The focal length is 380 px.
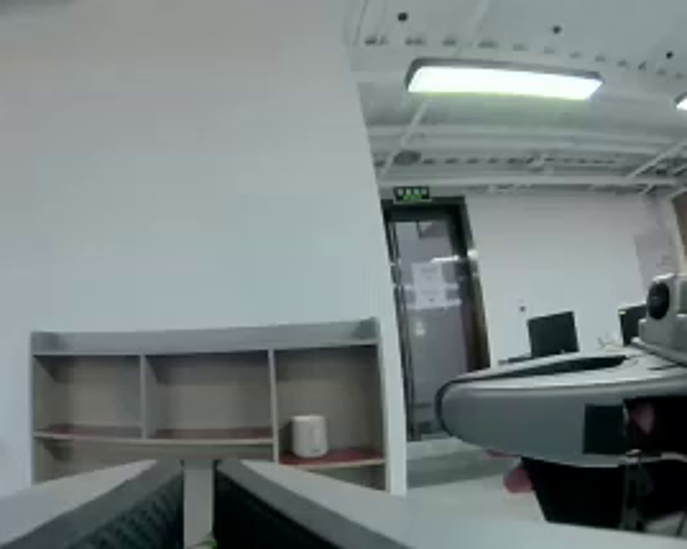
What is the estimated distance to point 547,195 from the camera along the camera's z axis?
14.858 ft

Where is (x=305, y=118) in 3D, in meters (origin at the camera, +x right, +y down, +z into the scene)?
(-0.098, -0.477, 1.150)

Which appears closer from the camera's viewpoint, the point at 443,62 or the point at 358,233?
the point at 358,233

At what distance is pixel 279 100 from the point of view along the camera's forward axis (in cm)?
114.7

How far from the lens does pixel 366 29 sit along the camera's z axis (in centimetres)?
199.3

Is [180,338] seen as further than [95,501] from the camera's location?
Yes

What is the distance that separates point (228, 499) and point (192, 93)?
1.266 m

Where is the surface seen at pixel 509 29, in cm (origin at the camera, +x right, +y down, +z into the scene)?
(107.4, -141.0, 216.7)

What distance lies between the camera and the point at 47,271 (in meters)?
0.891

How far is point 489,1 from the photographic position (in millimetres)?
1897

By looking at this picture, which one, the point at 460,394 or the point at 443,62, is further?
the point at 443,62

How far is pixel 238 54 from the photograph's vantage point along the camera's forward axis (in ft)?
3.795

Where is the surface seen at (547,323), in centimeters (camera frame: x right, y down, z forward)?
(201.7, 45.8, 388.6)

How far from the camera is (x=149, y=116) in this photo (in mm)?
1048

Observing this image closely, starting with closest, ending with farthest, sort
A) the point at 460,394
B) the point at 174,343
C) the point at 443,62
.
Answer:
the point at 460,394 < the point at 174,343 < the point at 443,62

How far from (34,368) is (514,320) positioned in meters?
4.230

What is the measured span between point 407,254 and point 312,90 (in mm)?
2938

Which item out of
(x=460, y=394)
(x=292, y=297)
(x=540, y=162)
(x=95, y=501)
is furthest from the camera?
(x=540, y=162)

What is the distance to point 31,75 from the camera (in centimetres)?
99.0

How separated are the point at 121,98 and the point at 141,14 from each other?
0.405 metres

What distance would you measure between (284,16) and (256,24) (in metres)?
0.107

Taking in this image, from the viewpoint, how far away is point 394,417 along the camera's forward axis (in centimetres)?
94.2

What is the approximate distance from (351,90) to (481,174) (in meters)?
3.179
